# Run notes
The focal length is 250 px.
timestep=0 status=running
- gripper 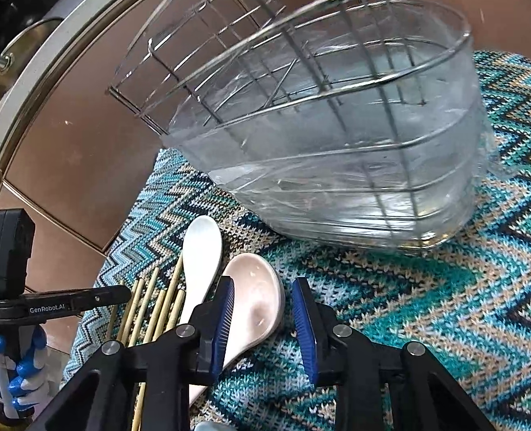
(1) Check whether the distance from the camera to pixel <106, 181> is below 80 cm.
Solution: Yep.
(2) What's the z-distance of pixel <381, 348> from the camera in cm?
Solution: 6.7 cm from the camera.
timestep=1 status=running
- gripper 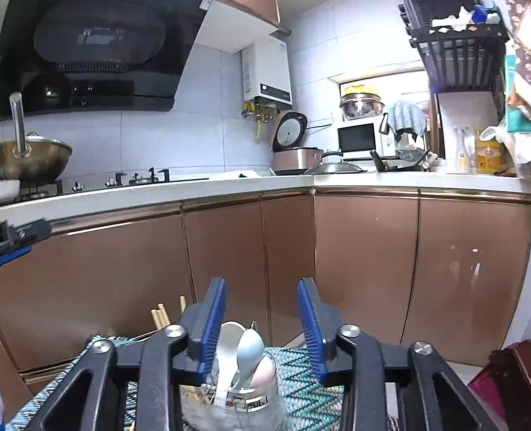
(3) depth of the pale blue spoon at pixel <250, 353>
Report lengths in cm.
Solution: Close to 23.0 cm.
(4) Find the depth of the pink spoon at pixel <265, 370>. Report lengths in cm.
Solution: I'd say 22.5 cm.
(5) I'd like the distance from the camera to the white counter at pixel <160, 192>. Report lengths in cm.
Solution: Roughly 56.3 cm from the viewpoint.
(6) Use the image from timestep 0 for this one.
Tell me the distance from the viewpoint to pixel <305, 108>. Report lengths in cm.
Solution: That's 6.1 cm.
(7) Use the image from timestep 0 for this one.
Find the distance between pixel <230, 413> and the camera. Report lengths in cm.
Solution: Looks like 10.9 cm.
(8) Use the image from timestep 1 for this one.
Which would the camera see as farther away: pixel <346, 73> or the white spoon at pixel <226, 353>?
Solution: That would be pixel <346, 73>.
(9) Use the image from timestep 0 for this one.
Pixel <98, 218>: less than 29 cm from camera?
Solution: Nope.
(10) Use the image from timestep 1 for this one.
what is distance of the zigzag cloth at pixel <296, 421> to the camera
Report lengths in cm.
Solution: About 26.0 cm.
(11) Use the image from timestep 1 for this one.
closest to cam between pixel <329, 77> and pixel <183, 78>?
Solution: Pixel <183, 78>, it seems.
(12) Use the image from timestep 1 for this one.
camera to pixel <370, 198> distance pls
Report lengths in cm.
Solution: I'd say 86.9 cm.
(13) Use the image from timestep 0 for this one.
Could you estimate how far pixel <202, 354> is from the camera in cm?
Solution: It's roughly 6.8 cm from the lens.
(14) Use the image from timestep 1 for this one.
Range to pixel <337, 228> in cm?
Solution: Close to 98.2 cm.
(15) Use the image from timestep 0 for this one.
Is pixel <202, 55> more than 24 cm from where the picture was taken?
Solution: Yep.
